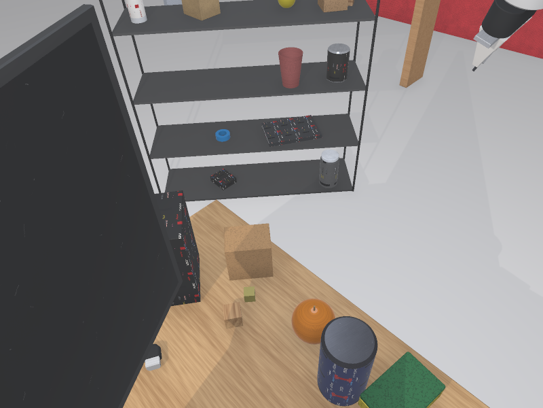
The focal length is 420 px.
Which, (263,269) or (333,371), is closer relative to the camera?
(333,371)

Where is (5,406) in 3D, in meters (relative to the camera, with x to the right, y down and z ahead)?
(-0.168, 0.128, 0.263)

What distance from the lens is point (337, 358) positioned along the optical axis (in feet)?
1.546

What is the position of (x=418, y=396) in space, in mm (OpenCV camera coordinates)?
(186, 244, 527)

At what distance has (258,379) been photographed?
0.580 metres

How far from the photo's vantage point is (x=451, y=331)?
127.2 centimetres

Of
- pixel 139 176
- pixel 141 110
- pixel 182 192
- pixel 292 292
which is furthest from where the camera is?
pixel 141 110

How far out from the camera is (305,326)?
579 mm

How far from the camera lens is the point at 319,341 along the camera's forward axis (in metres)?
0.585

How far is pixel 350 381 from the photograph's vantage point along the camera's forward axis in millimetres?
491

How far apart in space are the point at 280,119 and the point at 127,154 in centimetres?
139.0

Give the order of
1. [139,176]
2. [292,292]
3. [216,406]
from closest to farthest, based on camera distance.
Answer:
[139,176] → [216,406] → [292,292]

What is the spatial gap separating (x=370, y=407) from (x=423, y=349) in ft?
2.639

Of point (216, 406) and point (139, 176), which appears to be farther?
point (216, 406)

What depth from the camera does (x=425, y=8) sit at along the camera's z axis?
2024mm

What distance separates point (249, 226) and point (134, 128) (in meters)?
1.641

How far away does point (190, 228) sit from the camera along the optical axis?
663mm

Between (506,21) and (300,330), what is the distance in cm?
45.3

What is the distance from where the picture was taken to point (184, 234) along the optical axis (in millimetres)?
585

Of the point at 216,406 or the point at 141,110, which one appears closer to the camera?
the point at 216,406

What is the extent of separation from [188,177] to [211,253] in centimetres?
113.0

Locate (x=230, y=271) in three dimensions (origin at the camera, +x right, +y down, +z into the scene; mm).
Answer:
(-67, 111, 681)

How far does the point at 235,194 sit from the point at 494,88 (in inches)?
62.37
